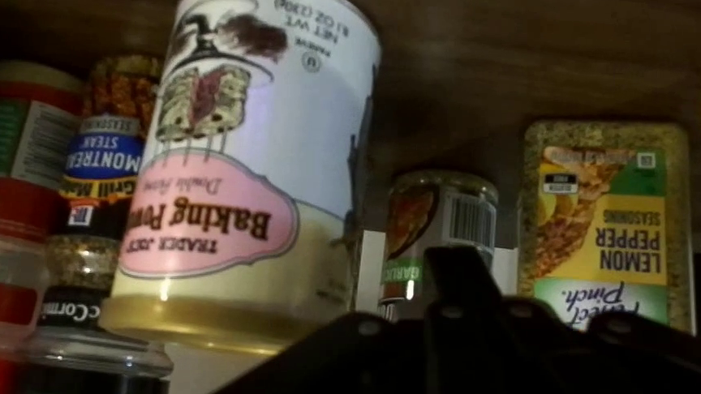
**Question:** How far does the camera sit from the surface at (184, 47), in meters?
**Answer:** 0.168 m

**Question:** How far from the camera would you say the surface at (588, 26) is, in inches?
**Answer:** 6.9 in

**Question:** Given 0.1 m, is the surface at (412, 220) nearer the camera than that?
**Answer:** No

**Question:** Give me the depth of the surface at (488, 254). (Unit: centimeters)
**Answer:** 29.0 cm

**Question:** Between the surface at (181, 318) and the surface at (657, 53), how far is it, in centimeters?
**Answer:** 15.8 cm

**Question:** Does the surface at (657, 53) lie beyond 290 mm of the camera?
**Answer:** No

